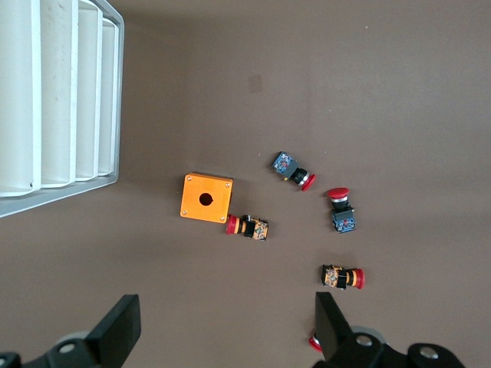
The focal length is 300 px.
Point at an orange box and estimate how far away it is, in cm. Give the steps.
Location: (207, 193)
Endpoints: (182, 194), (229, 201)
Size in the image = √((229 − 182)² + (201 − 194)²) = 48 px
Physical size ≈ 7.9 cm
Depth = focal length × physical size ÷ size in the image = 300 × 7.9 ÷ 48 = 49.4 cm
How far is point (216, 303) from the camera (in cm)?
59.0
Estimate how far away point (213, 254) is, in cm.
57.4
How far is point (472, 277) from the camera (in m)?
0.58
